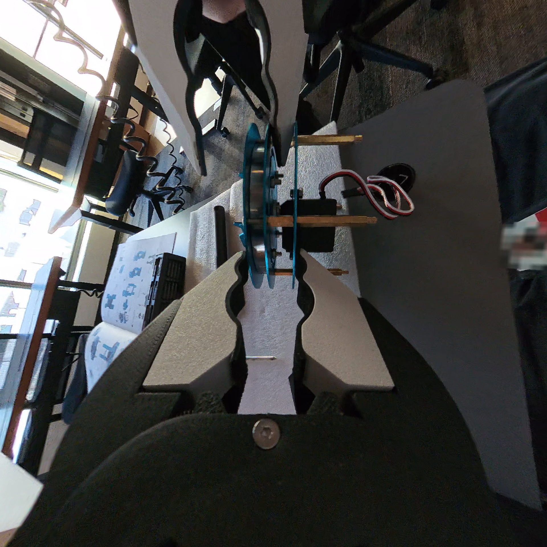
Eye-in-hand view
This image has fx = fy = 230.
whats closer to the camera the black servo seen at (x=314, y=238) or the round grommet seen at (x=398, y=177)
The black servo
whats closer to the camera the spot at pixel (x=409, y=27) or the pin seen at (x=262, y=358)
The pin seen at (x=262, y=358)
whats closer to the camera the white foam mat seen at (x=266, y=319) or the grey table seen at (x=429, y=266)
The grey table
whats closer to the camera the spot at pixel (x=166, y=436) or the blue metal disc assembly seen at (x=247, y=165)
The spot at pixel (x=166, y=436)
